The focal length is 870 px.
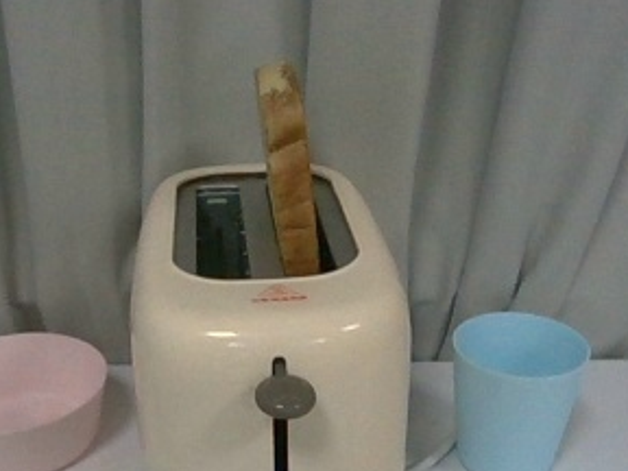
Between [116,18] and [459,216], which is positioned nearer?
[116,18]

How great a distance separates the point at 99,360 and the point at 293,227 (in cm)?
20.3

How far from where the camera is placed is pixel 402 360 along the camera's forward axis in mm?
385

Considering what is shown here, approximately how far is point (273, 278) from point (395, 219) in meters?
0.16

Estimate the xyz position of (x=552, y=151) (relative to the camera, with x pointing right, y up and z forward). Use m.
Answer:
(0.144, 0.049, 0.551)

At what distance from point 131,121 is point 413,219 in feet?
0.62

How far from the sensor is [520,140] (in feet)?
1.78

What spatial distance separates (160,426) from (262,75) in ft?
0.57

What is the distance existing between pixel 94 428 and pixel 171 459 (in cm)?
16.5

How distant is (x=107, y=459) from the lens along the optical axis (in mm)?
517

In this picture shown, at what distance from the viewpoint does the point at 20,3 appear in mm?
481

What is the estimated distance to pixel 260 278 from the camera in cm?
40.6

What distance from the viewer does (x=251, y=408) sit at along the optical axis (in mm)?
361

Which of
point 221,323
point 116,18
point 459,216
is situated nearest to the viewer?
point 221,323

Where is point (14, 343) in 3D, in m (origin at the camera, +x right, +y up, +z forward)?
(-0.200, -0.071, 0.563)

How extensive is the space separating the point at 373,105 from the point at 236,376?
221 millimetres

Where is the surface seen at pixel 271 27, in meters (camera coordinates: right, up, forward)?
(-0.025, 0.117, 0.514)

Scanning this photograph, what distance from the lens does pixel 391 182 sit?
0.54 metres

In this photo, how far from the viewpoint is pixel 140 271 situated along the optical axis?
41.1 cm

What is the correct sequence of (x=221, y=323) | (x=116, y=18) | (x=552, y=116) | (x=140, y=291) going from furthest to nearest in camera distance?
(x=552, y=116) → (x=116, y=18) → (x=140, y=291) → (x=221, y=323)

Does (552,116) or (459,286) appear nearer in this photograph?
(552,116)

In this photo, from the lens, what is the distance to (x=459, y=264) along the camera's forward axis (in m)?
0.59

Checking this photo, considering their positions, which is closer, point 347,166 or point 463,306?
point 347,166
